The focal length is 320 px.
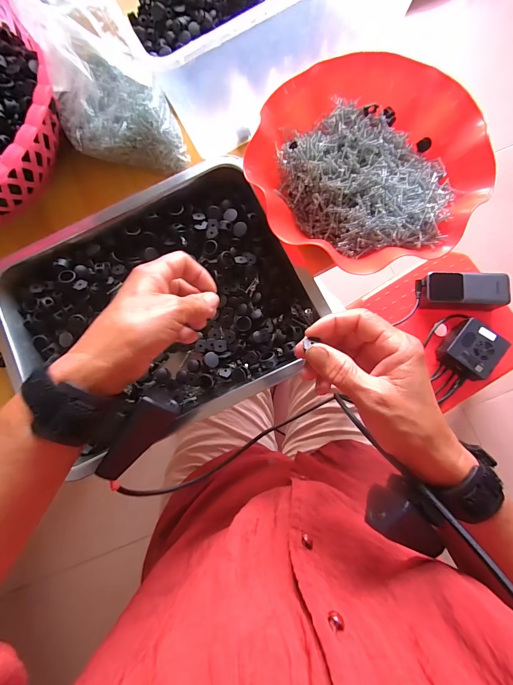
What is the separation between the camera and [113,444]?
0.747 feet

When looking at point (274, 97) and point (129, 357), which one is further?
point (274, 97)

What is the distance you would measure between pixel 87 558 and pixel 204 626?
0.965 meters

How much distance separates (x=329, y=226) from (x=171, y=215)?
168 millimetres

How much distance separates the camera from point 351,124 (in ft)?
1.077

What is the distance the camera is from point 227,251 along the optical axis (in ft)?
1.121

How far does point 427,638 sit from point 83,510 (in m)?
0.995

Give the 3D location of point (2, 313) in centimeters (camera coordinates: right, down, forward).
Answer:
(-26.5, -3.0, 33.4)

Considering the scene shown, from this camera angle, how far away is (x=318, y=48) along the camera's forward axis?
0.405 m

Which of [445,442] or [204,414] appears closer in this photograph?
[445,442]

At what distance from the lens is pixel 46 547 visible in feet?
2.787

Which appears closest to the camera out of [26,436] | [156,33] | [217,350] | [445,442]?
[26,436]

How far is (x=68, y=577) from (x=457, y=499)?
1055 millimetres

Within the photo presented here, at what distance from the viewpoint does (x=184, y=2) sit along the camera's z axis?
1.331 feet

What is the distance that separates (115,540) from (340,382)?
104.4cm

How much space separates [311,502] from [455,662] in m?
0.152

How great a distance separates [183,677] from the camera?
0.159 m

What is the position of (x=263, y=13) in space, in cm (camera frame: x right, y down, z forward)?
(0.6, -25.5, 24.8)

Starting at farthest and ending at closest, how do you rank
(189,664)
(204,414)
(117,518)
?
(117,518)
(204,414)
(189,664)

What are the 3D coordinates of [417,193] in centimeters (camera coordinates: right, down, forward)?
(15.5, -14.3, 30.6)

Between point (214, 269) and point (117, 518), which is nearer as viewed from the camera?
point (214, 269)

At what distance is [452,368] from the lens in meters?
0.547

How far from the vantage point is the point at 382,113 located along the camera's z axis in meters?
0.333
